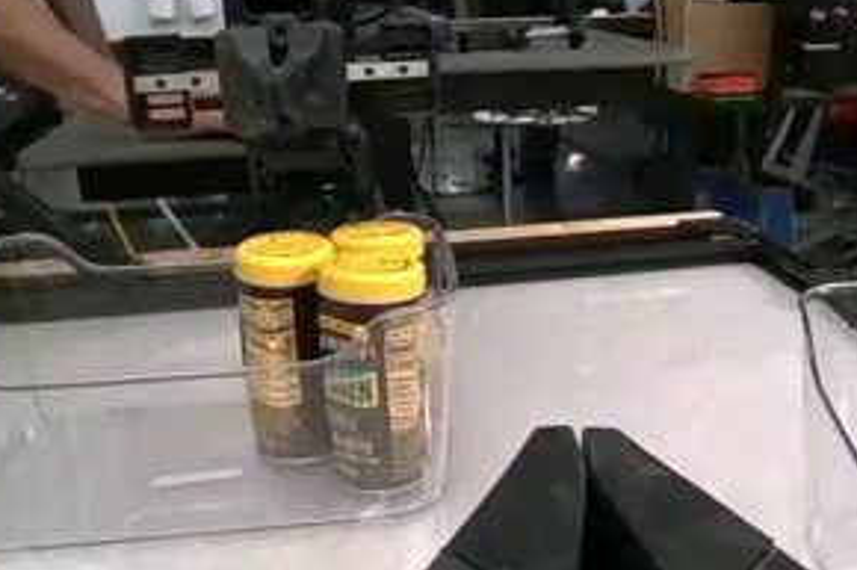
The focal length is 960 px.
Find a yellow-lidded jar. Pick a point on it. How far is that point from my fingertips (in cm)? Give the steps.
Where the fingertips would meet: pixel (585, 466), depth ≈ 10.9 cm
Yellow-lidded jar: pixel (285, 255), depth ≈ 46.0 cm
Ahead = object depth - fingertip depth = 46.0 - 10.9 = 35.1 cm
Right of the fingertips ≈ -11.0 cm
Down from the fingertips ≈ -4.1 cm
Straight-line distance = √(ahead² + right² + down²) = √(35.1² + (-11.0)² + (-4.1)²) = 37.0 cm
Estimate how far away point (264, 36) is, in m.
0.52
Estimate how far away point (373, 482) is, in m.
0.46
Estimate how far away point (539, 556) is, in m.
0.07
